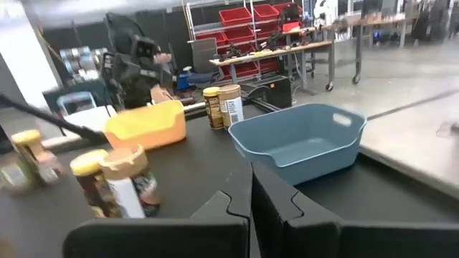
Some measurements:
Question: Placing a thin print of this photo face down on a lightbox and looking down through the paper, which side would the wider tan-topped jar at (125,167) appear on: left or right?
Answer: Right

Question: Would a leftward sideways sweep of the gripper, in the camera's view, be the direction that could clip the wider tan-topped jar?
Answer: Yes

